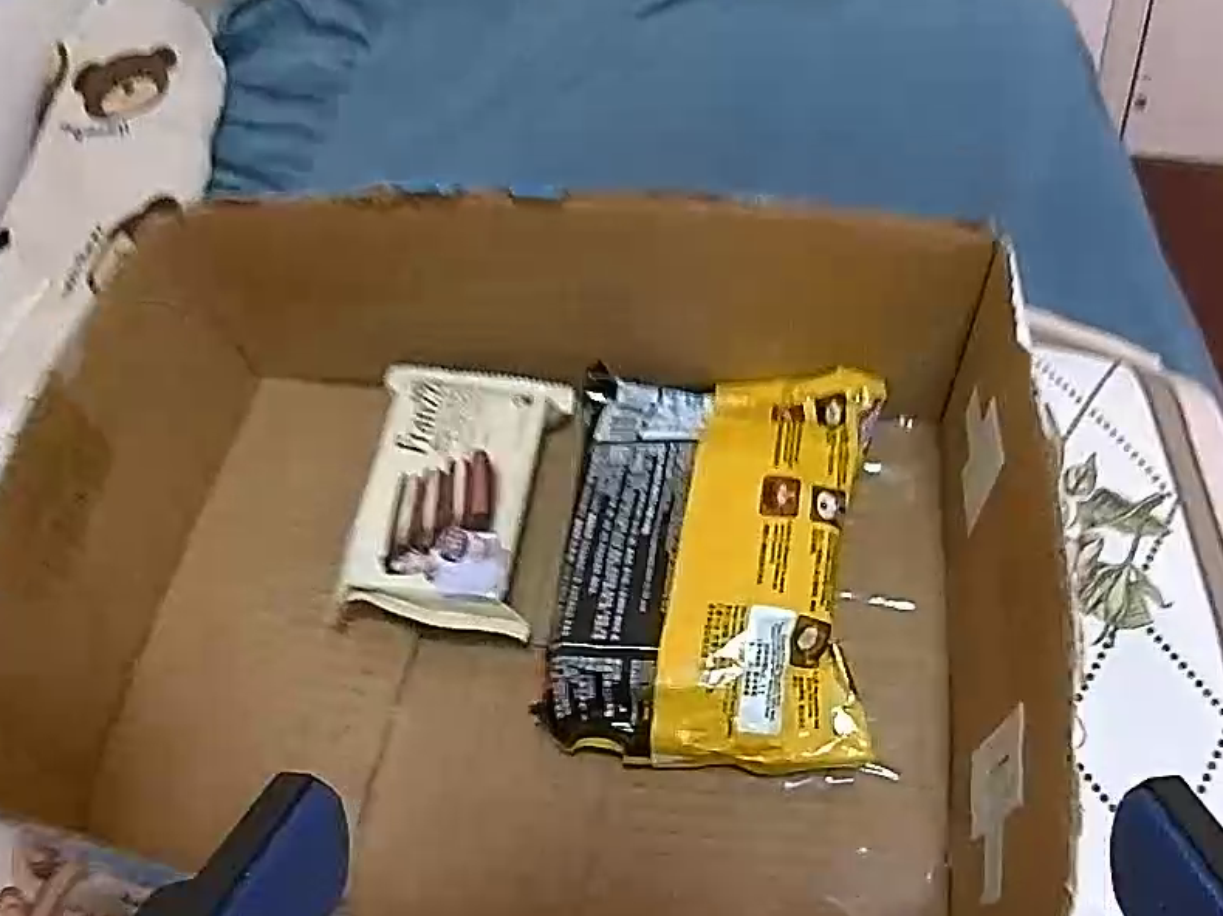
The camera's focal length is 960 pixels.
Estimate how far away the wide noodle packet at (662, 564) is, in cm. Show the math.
Actual size ~ 9.1 cm
Endpoints: (563, 560), (836, 571)
Size in pixels = sqrt((836 - 563)**2 + (571 - 560)**2) = 273 px
Depth = focal length * actual size / size in pixels = 960 * 9.1 / 273 = 32.0 cm
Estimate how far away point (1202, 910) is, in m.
0.082
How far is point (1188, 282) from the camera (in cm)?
146.2
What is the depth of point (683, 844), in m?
0.299
